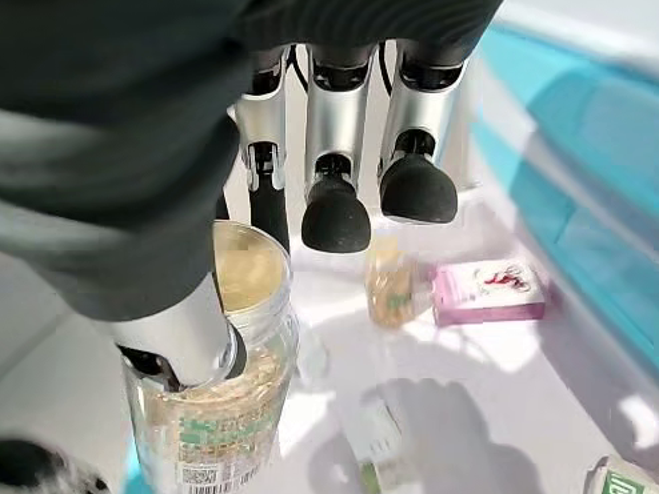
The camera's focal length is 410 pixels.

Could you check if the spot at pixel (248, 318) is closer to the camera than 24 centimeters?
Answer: yes
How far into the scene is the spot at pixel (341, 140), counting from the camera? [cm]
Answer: 12.5 centimeters
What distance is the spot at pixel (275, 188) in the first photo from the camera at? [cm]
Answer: 13.0 centimeters
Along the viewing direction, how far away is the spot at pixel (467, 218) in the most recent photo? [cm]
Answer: 46.3 centimeters
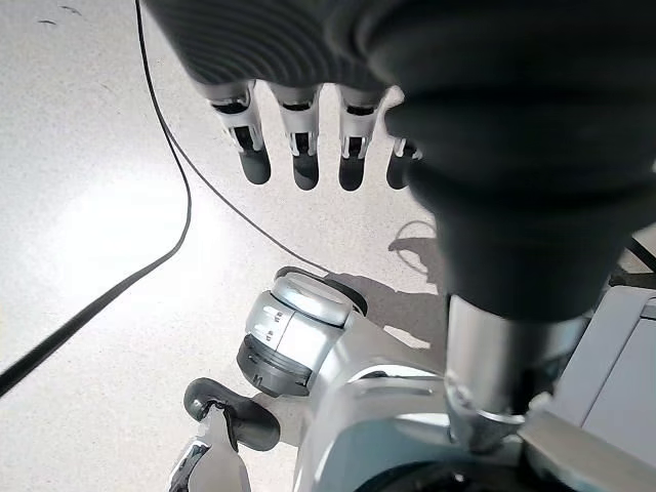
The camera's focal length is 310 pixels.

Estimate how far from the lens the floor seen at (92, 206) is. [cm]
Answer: 57.9 centimeters
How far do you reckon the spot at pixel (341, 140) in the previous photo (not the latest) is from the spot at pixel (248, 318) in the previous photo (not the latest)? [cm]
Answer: 5.9 centimeters
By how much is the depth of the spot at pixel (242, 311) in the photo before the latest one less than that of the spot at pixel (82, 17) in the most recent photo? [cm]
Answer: 46.3 centimeters
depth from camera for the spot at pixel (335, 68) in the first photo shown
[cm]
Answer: 10.8 centimeters
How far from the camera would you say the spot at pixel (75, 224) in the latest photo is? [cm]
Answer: 57.8 centimeters
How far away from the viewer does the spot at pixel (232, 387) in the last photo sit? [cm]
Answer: 61.6 centimeters
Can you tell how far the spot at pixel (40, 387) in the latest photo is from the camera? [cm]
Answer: 58.6 centimeters
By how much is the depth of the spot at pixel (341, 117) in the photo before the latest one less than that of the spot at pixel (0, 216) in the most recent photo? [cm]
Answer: 44.9 centimeters
